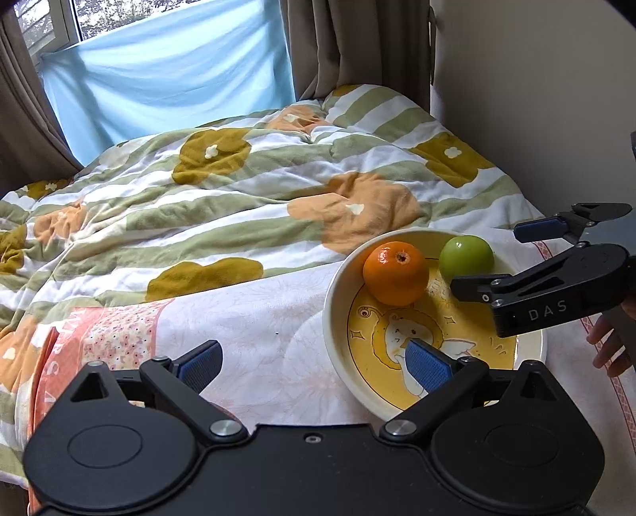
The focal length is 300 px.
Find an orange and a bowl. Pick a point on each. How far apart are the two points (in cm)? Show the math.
Orange: at (394, 271), depth ≈ 23.7 cm
Bowl: at (367, 334), depth ≈ 24.8 cm
Offset in the image plane ≈ 5.7 cm
Depth offset = 24.8 - 23.7 = 1.1 cm
Straight-line distance = √(offset in the image plane² + depth offset²) = √(5.7² + 1.1²) = 5.8 cm
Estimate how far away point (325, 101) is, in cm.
100.9
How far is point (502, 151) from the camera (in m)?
0.826
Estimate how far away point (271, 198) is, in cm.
68.8
